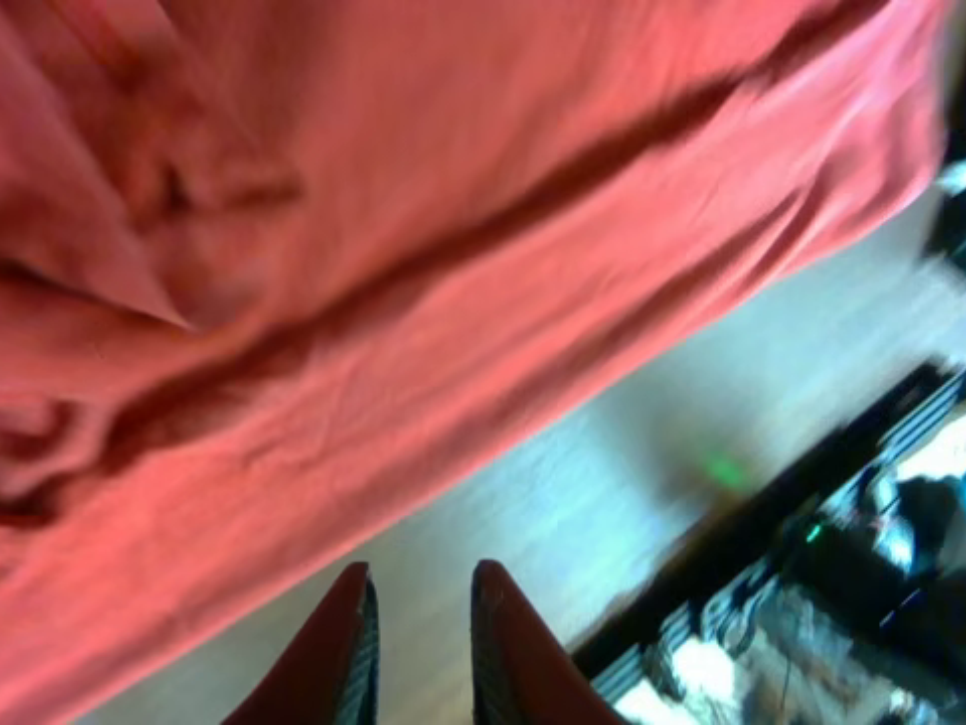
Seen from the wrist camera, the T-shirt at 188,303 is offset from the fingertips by 0.068 m to the left.
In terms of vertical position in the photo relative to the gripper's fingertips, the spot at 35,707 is further down.
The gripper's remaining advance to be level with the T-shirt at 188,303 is 0.104 m.
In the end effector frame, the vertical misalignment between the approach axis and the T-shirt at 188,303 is 0.006 m up.
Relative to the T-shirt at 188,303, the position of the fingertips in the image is lower.
